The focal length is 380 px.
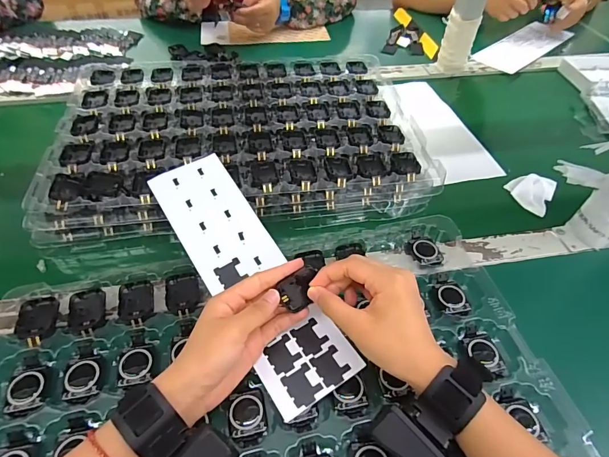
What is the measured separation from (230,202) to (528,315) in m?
0.484

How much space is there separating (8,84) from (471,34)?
82.5cm

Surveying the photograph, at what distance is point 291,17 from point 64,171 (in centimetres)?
61.6

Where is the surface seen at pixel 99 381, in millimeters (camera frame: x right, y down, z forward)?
(-182, 136, 341)

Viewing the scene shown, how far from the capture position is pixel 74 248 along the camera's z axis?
17.98 inches

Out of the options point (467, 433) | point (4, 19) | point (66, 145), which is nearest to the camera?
point (467, 433)

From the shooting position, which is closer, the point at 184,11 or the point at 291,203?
the point at 291,203

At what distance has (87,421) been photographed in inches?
12.65

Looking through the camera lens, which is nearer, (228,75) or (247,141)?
(247,141)

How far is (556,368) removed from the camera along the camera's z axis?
0.557 metres

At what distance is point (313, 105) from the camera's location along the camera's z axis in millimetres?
583

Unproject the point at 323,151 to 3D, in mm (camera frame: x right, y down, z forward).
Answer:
(25, -103, 513)

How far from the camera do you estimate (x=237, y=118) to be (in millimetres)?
556

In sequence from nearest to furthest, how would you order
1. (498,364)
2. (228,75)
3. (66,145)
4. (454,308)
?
(498,364), (454,308), (66,145), (228,75)

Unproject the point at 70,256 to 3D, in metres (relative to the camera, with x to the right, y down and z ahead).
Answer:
(-0.281, 0.034, 0.462)

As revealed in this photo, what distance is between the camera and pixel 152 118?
54.7cm

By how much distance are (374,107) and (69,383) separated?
0.516m

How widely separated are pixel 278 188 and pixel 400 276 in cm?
21.8

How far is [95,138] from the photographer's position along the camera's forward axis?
0.512 m

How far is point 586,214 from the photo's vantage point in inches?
18.60

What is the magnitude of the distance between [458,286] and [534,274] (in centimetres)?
23.5

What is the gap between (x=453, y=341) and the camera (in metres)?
0.386

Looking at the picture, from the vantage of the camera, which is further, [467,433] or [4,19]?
[4,19]
